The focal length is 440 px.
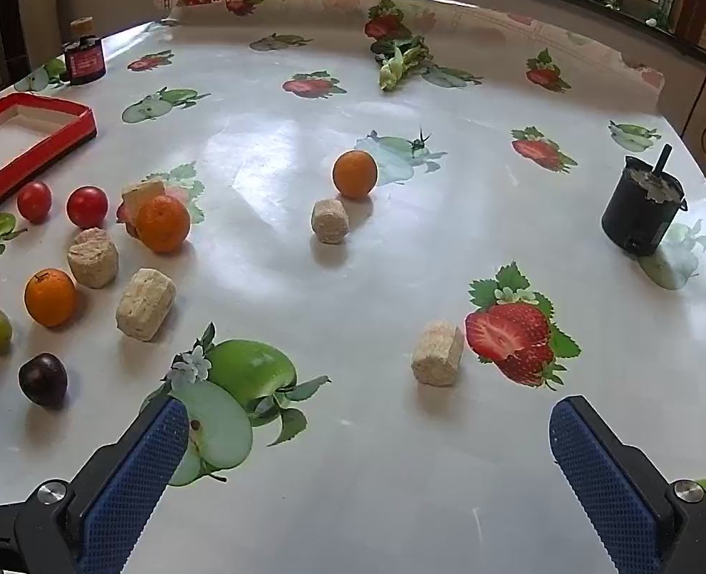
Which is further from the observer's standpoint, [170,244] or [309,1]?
[309,1]

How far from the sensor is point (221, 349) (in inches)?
9.01

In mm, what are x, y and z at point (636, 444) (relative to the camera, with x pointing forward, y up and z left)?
(201, -92, -161)

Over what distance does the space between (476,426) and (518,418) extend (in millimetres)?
25

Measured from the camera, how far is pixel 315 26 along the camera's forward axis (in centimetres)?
63.8

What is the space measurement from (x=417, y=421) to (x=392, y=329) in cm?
5.8

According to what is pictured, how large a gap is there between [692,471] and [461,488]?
151mm

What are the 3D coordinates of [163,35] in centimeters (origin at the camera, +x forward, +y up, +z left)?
(62.3, 43.5, 33.6)

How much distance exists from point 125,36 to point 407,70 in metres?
0.499

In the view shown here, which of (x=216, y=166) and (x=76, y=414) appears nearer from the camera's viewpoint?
(x=76, y=414)

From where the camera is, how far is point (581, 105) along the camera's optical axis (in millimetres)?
536

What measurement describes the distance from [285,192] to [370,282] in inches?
4.25

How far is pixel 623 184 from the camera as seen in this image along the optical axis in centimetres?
30.1

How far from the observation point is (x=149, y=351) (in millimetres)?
223

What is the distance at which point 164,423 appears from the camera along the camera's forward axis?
9.4 cm

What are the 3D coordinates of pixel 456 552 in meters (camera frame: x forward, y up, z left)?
(0.165, -0.118, -0.045)

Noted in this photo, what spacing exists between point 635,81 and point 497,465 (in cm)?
66.9

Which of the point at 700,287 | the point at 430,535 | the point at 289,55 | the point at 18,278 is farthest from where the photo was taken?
the point at 289,55

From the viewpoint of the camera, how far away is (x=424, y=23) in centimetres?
60.1

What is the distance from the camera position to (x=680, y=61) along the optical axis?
0.940 meters

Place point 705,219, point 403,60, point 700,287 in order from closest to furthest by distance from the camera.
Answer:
point 700,287 → point 705,219 → point 403,60

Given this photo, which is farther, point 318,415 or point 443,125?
point 443,125

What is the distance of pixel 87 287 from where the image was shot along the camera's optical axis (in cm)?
24.6
